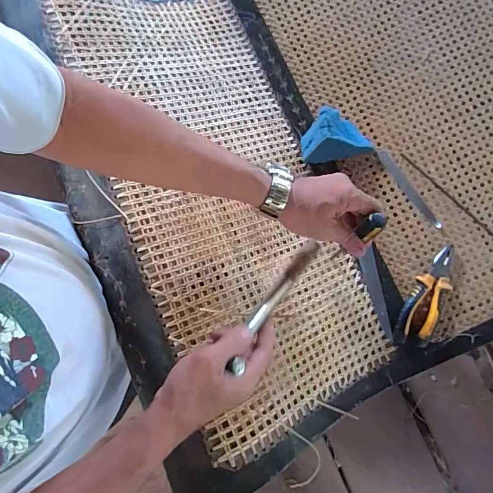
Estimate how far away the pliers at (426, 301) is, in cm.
52.7
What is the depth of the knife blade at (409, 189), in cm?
55.6
